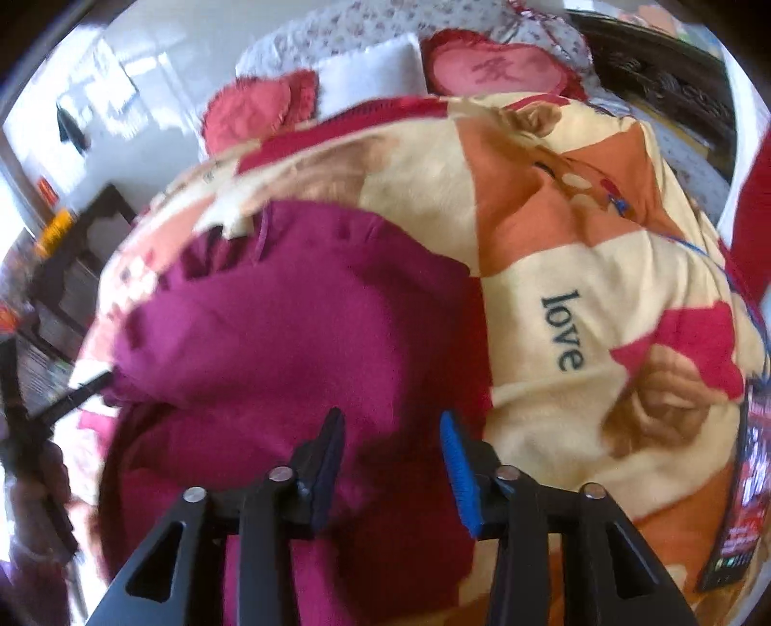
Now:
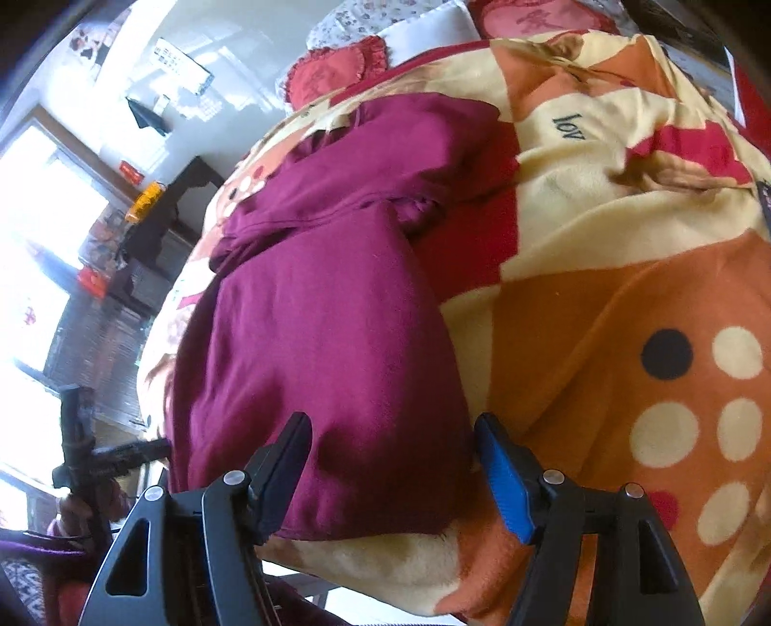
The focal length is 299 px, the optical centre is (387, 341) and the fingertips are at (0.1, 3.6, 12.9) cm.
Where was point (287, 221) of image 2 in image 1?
[178, 401]
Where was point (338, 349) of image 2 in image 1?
out of view
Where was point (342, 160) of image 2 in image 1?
[240, 318]
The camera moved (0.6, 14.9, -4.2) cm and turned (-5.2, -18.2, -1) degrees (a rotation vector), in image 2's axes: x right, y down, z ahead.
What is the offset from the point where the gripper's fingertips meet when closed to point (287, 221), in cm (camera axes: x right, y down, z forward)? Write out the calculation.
Same point in image 1: (178, 401)
Lens distortion: too large to triangulate
Estimated depth ≈ 27.3 cm
Right of the camera ≈ -10.1 cm
Down from the camera ≈ -12.2 cm
Offset = (right, down, depth) − fingertips = (-10.1, -12.2, 27.3) − (0.1, 3.6, 12.9) = (-10.2, -15.8, 14.4) cm
Is that point where the fingertips would close? no
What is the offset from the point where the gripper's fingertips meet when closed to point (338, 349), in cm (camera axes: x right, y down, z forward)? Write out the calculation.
Same point in image 1: out of view, so can't triangulate
Estimated depth ≈ 13.9 cm
Right of the camera = (x − centre x) × depth ÷ focal length = (338 − 387) × 13.9 ÷ 299 = -2.3 cm
Down from the camera = (y − centre y) × depth ÷ focal length = (349 − 341) × 13.9 ÷ 299 = 0.4 cm
Offset = (right, down, depth) − fingertips = (-2.3, 0.4, 13.9) − (0.1, 3.6, 12.9) = (-2.4, -3.2, 1.0) cm
Is that point where the fingertips would close? no
